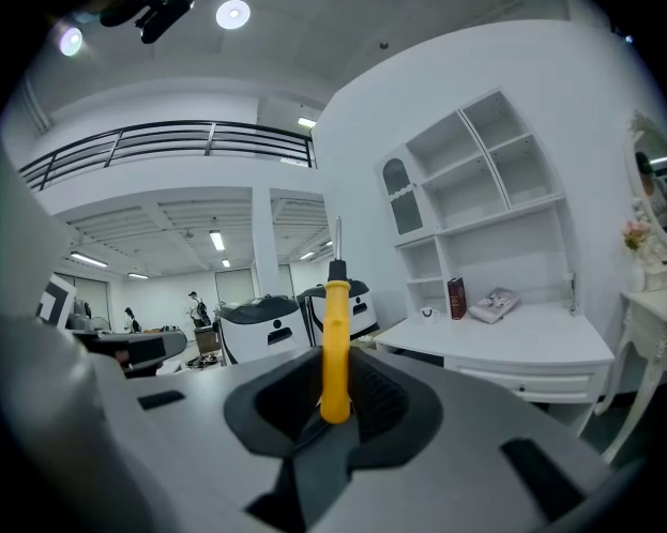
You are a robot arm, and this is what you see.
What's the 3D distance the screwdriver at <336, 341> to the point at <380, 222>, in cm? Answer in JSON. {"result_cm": 154.4}
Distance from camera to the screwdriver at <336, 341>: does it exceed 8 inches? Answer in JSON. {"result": false}
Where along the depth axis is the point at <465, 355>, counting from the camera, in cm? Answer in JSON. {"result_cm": 46.0}
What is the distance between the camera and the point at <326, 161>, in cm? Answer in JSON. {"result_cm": 216.9}
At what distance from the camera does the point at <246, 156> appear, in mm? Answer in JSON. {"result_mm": 1997}
